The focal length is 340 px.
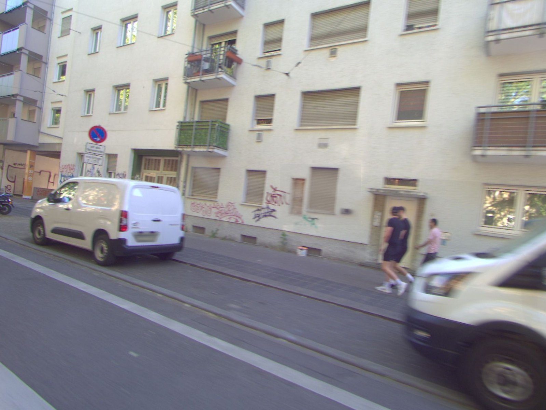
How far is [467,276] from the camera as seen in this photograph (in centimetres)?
330

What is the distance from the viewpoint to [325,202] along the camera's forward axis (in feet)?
36.9

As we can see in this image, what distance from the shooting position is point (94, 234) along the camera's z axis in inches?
284

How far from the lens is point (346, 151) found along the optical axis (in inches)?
424

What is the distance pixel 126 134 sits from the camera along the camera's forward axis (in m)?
17.0

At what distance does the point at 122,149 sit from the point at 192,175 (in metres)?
4.90

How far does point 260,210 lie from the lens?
1248cm

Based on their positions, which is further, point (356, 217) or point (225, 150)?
point (225, 150)

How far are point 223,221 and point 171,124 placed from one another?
5.14 metres

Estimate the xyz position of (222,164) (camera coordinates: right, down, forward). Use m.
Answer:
(-2.04, -1.57, 13.67)

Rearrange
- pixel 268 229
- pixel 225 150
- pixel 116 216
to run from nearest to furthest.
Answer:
pixel 116 216
pixel 268 229
pixel 225 150

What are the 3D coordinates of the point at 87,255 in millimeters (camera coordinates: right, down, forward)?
(-4371, 1150, 7996)

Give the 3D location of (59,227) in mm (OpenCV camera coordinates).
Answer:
(-4962, 493, 7929)

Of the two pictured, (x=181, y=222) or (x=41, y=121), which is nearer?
(x=181, y=222)

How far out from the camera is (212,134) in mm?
13000

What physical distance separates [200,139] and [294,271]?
7.24m

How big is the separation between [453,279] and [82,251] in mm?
8176

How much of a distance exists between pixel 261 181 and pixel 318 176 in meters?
2.34

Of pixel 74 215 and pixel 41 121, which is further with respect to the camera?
pixel 41 121

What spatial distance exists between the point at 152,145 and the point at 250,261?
9.29 metres

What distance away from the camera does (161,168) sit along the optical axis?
53.5 feet

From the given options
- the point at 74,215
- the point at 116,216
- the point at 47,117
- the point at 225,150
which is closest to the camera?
the point at 116,216

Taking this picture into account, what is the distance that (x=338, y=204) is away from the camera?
1098 cm
